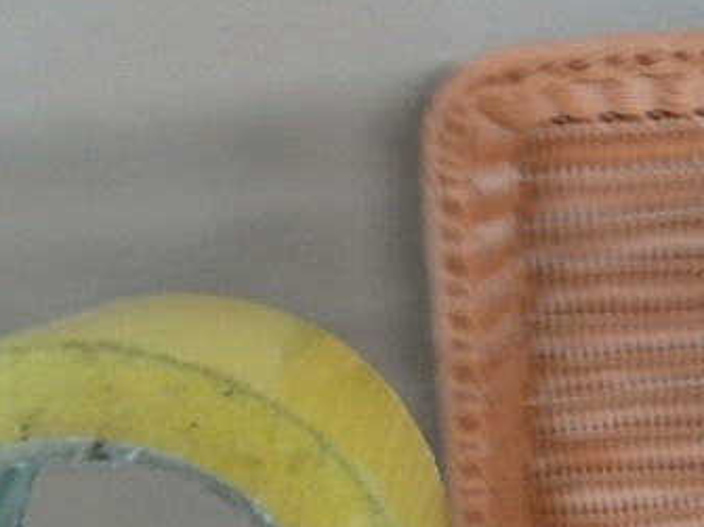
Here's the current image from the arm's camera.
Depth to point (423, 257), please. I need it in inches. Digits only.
14.6

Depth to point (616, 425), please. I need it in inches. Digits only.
14.9

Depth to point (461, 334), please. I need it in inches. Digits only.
12.6

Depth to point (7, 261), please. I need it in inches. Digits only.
15.6

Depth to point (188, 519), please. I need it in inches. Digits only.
16.8

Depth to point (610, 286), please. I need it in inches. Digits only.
14.2

